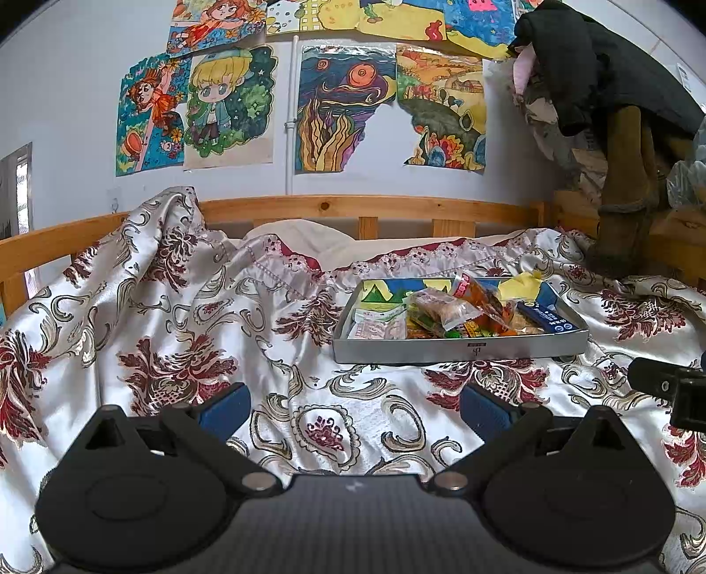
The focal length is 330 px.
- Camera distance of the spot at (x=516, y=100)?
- 67.4 cm
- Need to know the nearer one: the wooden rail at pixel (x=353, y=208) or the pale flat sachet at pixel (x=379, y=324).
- The pale flat sachet
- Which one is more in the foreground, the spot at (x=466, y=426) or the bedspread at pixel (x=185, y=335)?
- The spot at (x=466, y=426)
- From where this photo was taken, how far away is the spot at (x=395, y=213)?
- 78.7 cm
